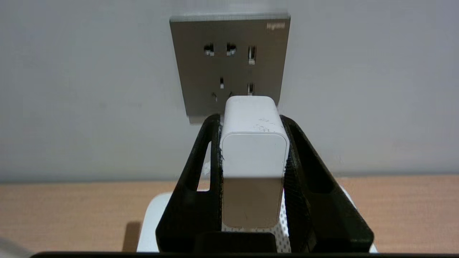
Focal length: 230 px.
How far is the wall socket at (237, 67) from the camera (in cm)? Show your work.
Actual size: about 8.0 cm
Endpoints: (178, 70), (284, 65)
Size in pixels = sqrt((284 - 178)^2 + (70 - 65)^2) = 106 px
Depth = focal length * actual size / size in pixels = 230 * 8.0 / 106 = 17.4 cm
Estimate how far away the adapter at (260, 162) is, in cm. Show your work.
Actual size: about 2.4 cm
Endpoints: (222, 162), (286, 162)
Size in pixels = 286 - 222 = 64 px
Depth = focal length * actual size / size in pixels = 230 * 2.4 / 64 = 8.6 cm
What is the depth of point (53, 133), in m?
0.213
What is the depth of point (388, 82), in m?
0.196
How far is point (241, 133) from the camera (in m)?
0.082
